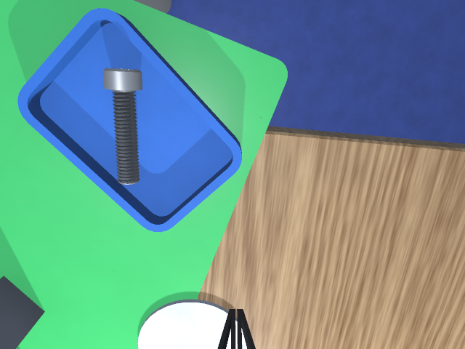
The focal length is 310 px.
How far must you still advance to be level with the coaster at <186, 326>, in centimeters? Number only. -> 11.3
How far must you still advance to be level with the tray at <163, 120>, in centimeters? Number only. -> 10.8
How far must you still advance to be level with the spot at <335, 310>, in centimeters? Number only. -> 11.8
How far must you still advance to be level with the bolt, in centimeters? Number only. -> 9.0
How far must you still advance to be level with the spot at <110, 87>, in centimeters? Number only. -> 8.3
